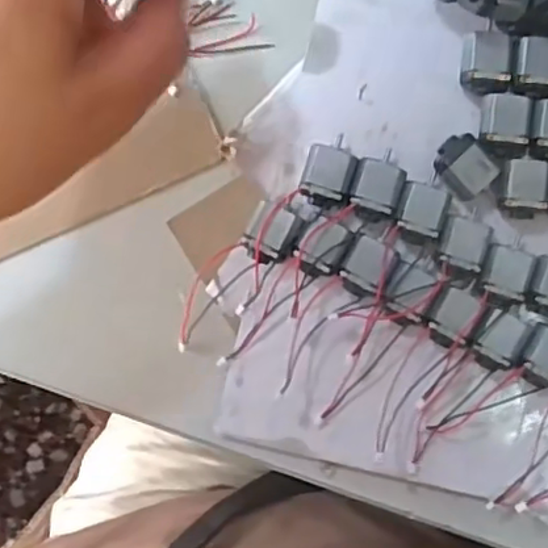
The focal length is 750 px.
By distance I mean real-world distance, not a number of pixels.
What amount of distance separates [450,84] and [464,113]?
0.013 metres

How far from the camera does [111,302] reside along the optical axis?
32.3 centimetres

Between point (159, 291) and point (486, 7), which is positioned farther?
point (159, 291)

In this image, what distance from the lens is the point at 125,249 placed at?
31.6cm

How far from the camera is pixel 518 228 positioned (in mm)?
294

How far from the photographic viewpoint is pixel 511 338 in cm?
27.8

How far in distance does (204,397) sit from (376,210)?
4.38 inches

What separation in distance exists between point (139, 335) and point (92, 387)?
1.16 inches

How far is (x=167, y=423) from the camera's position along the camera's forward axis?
328 millimetres

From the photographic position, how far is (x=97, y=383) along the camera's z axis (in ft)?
1.073

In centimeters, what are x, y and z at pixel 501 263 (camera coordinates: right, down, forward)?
(8.7, -0.4, 27.9)

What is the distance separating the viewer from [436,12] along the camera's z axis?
0.959ft

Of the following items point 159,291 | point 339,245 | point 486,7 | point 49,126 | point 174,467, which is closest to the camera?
point 49,126

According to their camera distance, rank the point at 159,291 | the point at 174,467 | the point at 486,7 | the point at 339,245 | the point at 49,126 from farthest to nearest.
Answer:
the point at 174,467, the point at 159,291, the point at 339,245, the point at 486,7, the point at 49,126

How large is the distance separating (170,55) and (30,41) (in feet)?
0.134

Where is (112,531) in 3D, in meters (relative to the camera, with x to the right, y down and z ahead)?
(-0.093, 0.149, 0.447)

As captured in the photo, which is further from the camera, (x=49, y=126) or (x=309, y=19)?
(x=309, y=19)

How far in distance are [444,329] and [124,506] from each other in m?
0.262

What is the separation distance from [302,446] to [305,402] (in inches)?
0.68

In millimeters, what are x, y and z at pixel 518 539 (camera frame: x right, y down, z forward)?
(100, 109, 297)

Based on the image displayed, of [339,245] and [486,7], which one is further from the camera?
[339,245]

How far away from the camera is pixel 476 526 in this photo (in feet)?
0.983

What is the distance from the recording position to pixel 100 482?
0.487 m
